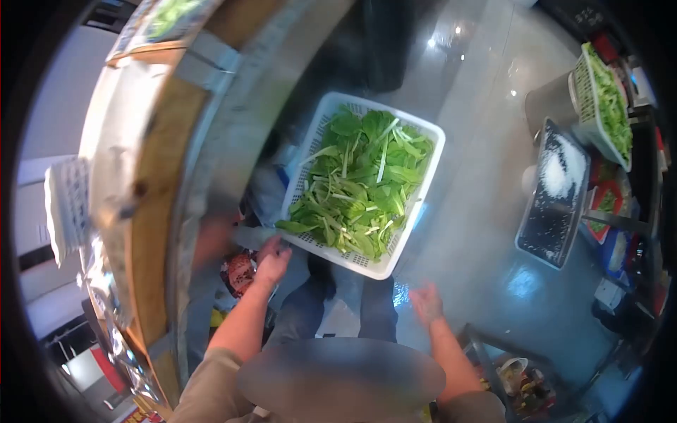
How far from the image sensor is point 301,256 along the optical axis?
128.7cm

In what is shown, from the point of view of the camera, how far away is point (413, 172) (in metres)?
0.639

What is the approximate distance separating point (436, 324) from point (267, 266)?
0.393 metres

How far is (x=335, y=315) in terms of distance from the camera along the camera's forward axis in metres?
1.154

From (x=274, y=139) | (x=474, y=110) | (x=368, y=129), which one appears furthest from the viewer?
(x=474, y=110)

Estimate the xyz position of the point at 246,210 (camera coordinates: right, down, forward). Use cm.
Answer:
(-42.6, -4.8, 84.9)

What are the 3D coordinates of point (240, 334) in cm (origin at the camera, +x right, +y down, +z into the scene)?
(-19.2, 20.2, 31.7)

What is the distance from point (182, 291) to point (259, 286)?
0.162 metres

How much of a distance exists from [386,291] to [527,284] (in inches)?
35.96

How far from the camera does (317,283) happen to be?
0.954 meters

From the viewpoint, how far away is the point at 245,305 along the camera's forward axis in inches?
14.20

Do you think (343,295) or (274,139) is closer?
(274,139)

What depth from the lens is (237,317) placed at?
0.338 metres

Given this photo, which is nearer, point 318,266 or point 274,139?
point 274,139

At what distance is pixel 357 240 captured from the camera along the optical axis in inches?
28.84

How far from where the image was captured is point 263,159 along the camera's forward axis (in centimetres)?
74.3

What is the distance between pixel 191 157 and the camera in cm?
22.4

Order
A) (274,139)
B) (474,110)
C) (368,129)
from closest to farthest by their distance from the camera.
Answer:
(368,129) < (274,139) < (474,110)

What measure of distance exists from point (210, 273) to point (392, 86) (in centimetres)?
94.2

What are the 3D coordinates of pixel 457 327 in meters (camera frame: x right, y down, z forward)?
(0.674, 0.649, 1.099)

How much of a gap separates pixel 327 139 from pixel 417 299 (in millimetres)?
545

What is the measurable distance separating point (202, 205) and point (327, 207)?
0.441m

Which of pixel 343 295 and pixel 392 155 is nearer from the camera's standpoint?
pixel 392 155
